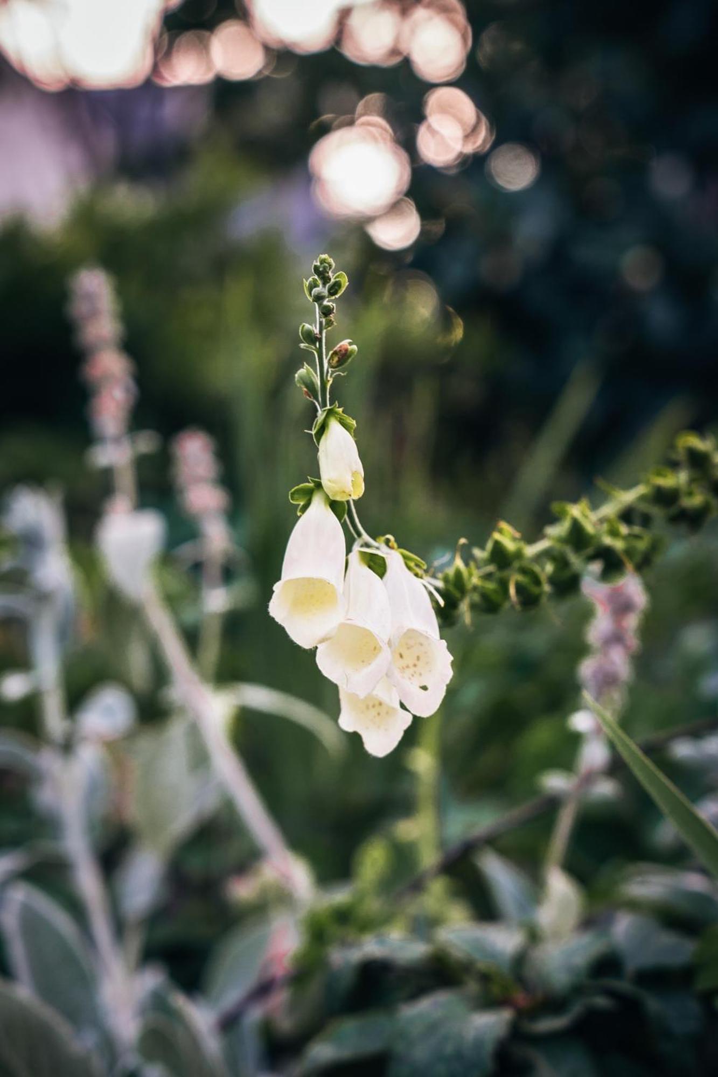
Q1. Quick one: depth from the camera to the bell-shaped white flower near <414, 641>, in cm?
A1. I'd say 38.3 centimeters.

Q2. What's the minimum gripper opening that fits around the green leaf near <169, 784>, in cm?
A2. I'd estimate 3.6 centimeters.

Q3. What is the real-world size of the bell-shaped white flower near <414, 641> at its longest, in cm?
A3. Looks like 4.3 centimeters.

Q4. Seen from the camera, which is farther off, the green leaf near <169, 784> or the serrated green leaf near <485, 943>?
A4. The green leaf is further.

